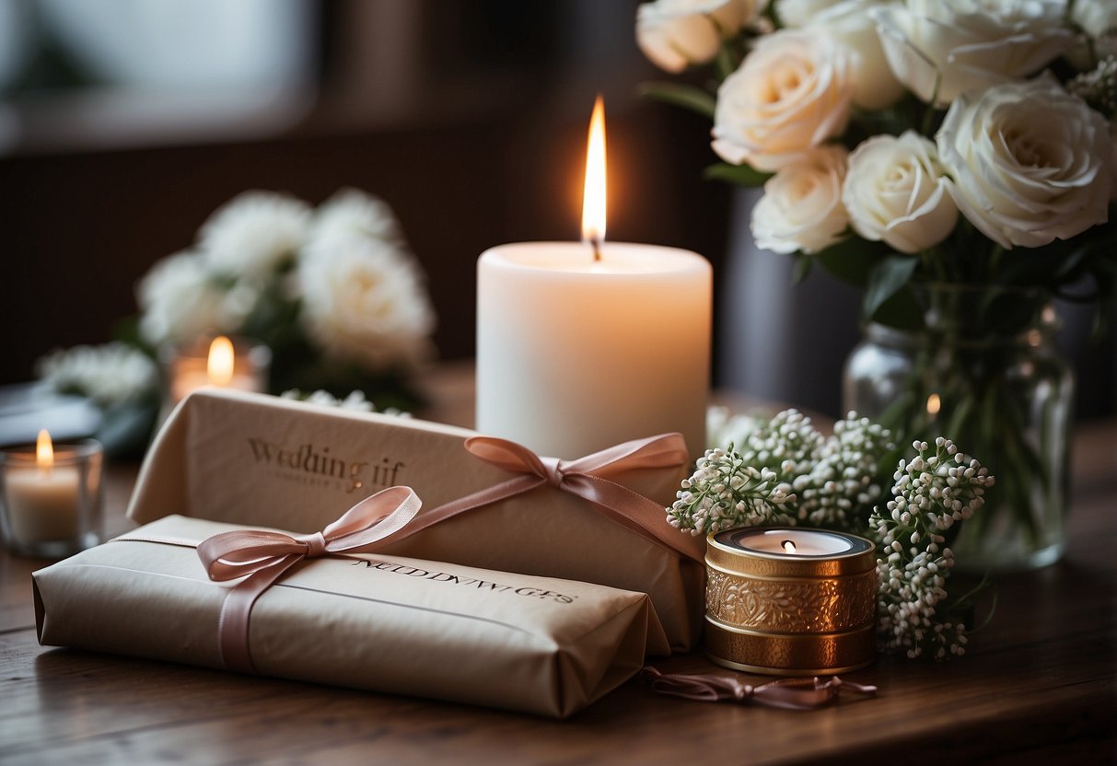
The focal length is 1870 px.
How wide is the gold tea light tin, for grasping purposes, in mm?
From the image, the width of the gold tea light tin is estimated at 52 mm.
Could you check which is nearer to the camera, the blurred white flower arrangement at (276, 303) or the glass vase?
Depth-wise, of the blurred white flower arrangement at (276, 303) and the glass vase, the nearer is the glass vase.
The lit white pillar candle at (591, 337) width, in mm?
The estimated width of the lit white pillar candle at (591, 337) is 86 mm.
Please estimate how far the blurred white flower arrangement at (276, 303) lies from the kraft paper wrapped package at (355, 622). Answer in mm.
distance from the blurred white flower arrangement at (276, 303) to the kraft paper wrapped package at (355, 622) is roughly 430 mm
